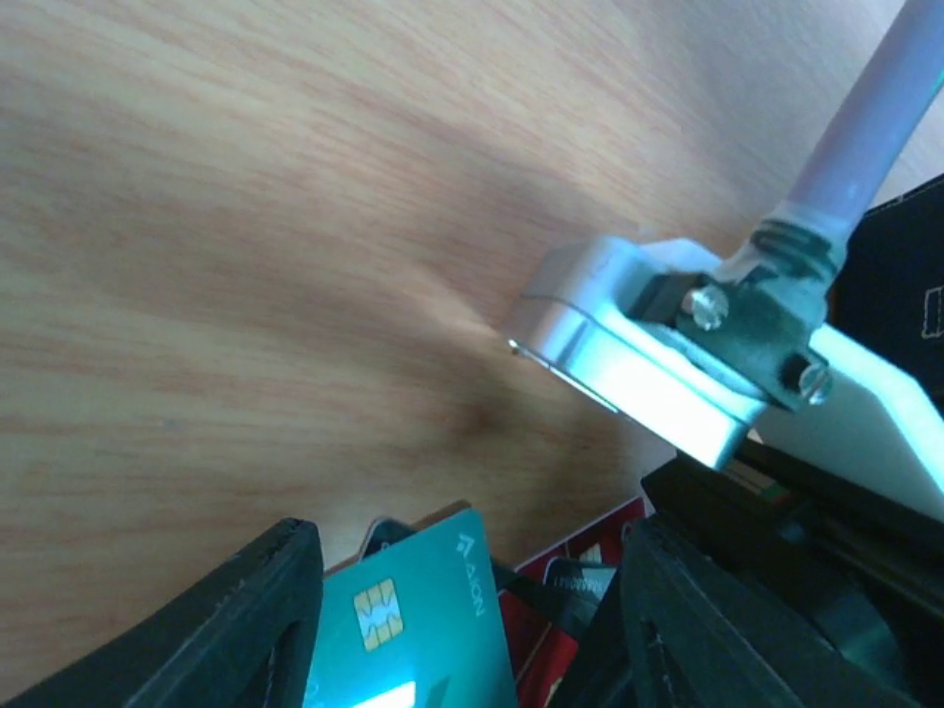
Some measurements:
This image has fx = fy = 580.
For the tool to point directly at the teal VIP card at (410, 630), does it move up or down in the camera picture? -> Down
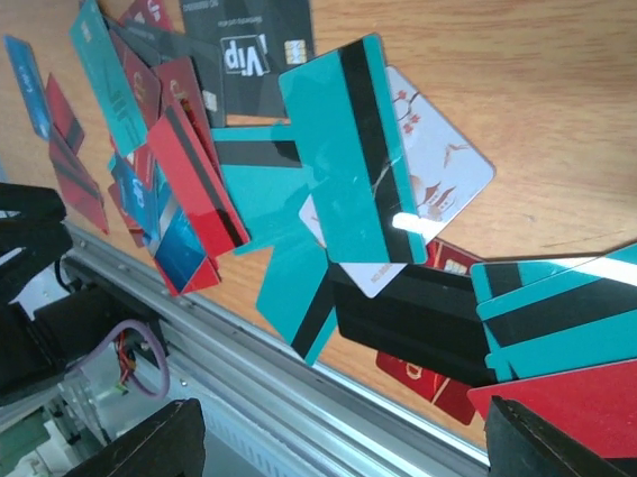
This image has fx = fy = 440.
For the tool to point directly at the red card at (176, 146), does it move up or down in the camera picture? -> Up
